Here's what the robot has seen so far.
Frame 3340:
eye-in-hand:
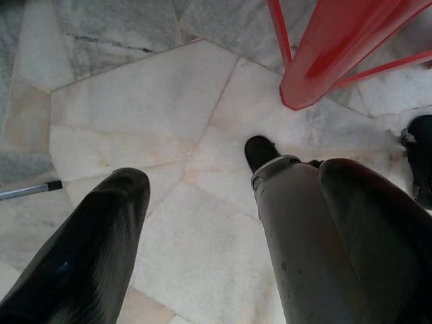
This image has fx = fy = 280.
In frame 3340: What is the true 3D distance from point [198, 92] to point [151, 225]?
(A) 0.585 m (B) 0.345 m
B

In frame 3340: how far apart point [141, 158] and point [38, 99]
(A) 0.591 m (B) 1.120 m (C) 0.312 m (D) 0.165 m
C

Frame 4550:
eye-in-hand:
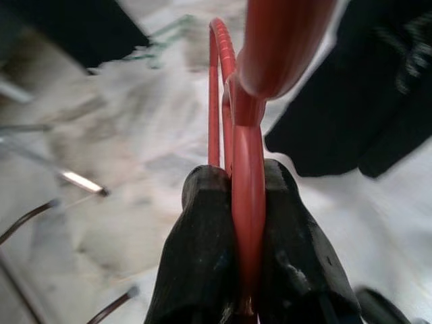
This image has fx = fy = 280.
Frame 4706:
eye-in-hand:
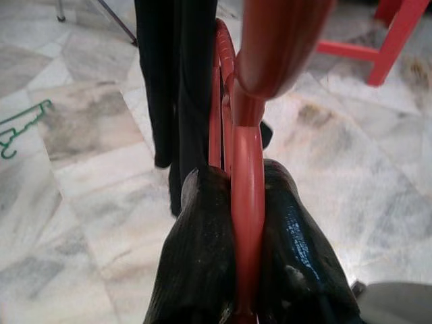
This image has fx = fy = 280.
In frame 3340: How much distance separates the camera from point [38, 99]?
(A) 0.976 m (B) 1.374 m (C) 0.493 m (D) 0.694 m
D

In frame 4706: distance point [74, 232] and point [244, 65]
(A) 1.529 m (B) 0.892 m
B

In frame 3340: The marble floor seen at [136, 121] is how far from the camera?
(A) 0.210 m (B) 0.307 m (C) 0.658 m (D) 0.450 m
C

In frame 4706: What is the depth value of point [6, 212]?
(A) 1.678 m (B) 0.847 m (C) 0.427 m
B

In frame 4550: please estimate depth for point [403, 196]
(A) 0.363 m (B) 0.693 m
B

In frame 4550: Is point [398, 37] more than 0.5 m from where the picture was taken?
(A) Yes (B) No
B

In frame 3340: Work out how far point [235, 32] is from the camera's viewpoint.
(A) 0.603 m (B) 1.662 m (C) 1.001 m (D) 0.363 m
A

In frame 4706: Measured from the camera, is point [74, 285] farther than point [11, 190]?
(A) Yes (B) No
B

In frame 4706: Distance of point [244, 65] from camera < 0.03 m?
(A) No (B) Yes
A

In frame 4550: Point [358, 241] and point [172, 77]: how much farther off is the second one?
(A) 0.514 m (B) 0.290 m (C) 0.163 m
B

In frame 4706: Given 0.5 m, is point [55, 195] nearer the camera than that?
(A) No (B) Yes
A

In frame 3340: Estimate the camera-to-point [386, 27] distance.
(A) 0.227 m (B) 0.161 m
A

